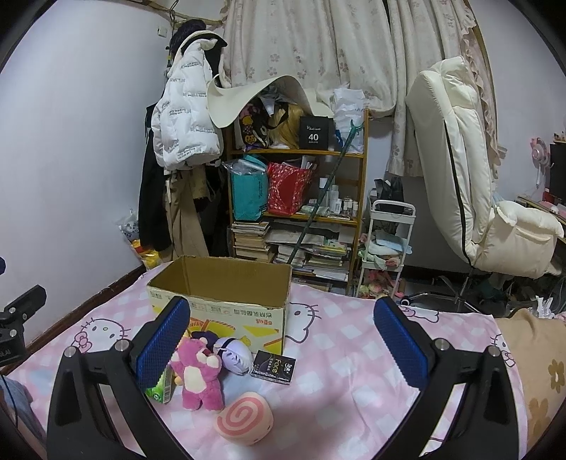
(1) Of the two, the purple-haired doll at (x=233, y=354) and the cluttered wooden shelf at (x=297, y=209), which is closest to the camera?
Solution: the purple-haired doll
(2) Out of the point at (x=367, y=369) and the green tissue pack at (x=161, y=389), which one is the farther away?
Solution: the point at (x=367, y=369)
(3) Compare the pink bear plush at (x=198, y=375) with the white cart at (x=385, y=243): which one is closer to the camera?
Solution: the pink bear plush
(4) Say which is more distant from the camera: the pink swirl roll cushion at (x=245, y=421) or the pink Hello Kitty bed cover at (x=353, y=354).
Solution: the pink Hello Kitty bed cover
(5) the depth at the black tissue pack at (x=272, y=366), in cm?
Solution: 29.6 cm
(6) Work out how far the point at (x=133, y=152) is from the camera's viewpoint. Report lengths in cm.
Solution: 102.0 cm
